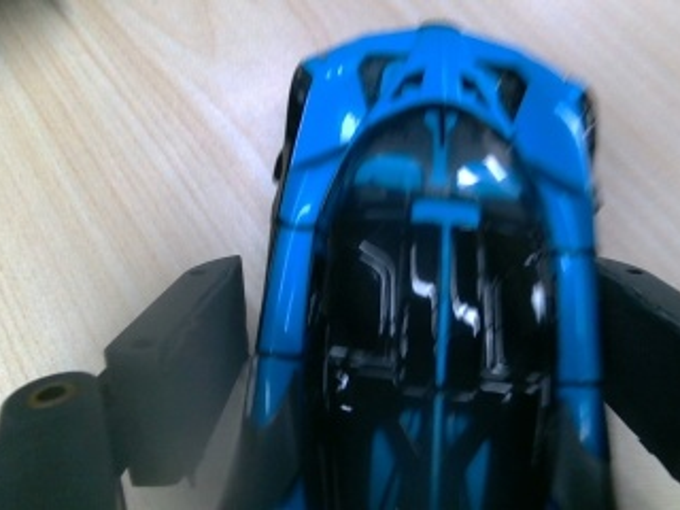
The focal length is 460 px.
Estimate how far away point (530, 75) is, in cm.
8.4
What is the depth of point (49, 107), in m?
0.13
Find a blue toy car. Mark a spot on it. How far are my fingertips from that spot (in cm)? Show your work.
Where the fingertips would meet: at (405, 281), depth: about 11.2 cm
Blue toy car: at (428, 132), depth: about 8.0 cm
Ahead = object depth - fingertip depth = 8.0 - 11.2 = -3.2 cm
Right of the fingertips: about 0.1 cm
Down from the fingertips: about -2.8 cm
Straight-line distance = sqrt(ahead^2 + right^2 + down^2) = sqrt((-3.2)^2 + 0.1^2 + (-2.8)^2) = 4.3 cm
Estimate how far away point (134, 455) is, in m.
0.06
